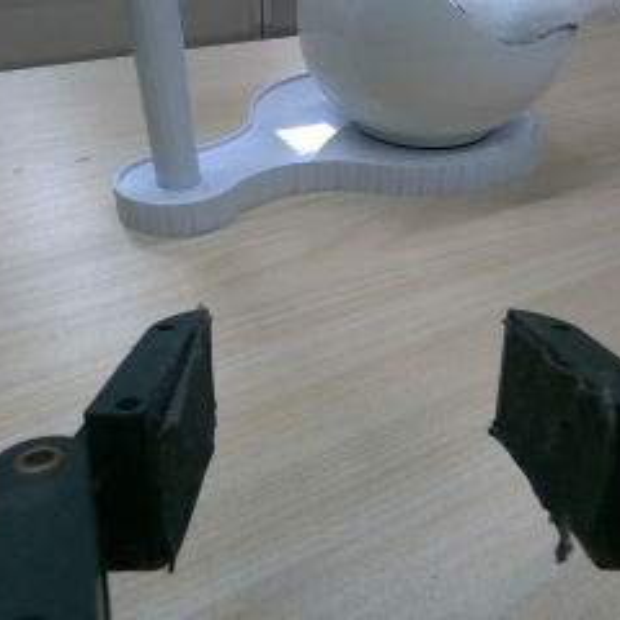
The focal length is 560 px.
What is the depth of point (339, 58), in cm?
24.8
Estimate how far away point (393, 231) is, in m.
0.24
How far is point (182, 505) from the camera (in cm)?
7.8
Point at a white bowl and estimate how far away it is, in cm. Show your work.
Position in the image: (427, 83)
Edges: (311, 73), (556, 73)
Span in the image = 556 - 311 = 245 px
Physical span ≈ 11.3 cm
Depth = focal length * physical span / span in the image = 560 * 11.3 / 245 = 25.8 cm
